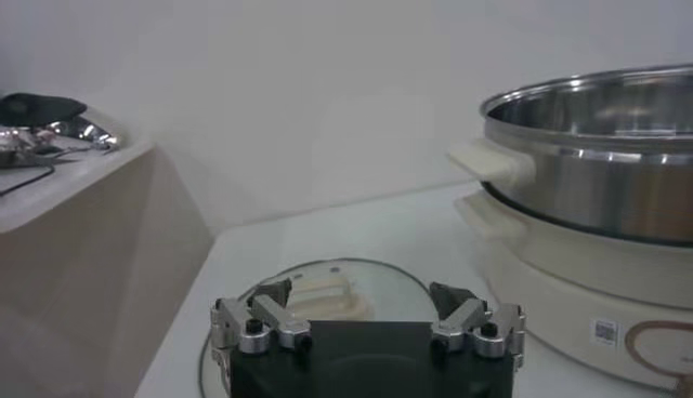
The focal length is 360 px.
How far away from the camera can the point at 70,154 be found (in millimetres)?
575

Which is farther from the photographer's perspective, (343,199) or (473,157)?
(343,199)

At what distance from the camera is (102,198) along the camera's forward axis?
693mm

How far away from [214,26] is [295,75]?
150 millimetres

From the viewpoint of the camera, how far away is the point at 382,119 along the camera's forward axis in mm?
667

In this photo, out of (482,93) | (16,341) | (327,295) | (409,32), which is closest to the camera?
(327,295)

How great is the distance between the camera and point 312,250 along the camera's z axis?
59.3cm

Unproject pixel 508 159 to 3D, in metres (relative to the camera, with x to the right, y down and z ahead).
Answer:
(0.131, -0.033, 0.290)

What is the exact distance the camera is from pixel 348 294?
1.332 feet

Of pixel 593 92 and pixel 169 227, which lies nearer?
pixel 593 92

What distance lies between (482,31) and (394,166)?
0.921 ft

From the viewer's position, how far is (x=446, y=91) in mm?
654

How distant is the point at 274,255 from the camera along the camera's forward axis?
595 mm

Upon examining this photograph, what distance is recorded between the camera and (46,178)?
47.1 cm

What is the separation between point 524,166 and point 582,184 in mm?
43

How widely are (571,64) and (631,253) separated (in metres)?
0.53

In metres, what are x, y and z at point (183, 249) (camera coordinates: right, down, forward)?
(-0.348, 0.104, 0.751)

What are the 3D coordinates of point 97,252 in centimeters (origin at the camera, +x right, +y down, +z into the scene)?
(-52.5, 11.0, 74.0)

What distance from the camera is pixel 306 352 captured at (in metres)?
0.14

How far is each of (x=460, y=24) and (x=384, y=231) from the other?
0.38 meters

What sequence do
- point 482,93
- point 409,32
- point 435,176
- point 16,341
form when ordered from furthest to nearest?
point 16,341 → point 435,176 → point 482,93 → point 409,32

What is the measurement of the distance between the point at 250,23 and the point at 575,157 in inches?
21.12

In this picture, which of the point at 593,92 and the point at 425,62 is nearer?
the point at 593,92
